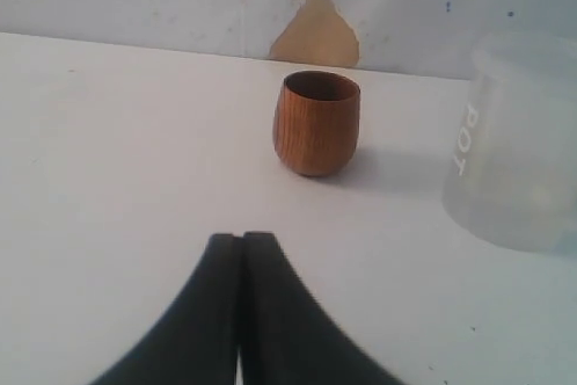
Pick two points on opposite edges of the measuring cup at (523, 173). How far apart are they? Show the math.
Actual span ≈ 16.2 cm
Edges: (523, 33), (523, 249)
Span in pixels = 249 - 33 = 216 px
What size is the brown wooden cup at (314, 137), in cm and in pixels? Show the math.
Actual span ≈ 9.7 cm
Edges: (313, 176), (318, 71)
Span in pixels = √((318 - 313)² + (176 - 71)²) = 105 px
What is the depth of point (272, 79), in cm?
66.4
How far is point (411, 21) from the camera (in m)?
0.67
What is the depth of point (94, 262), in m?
0.38
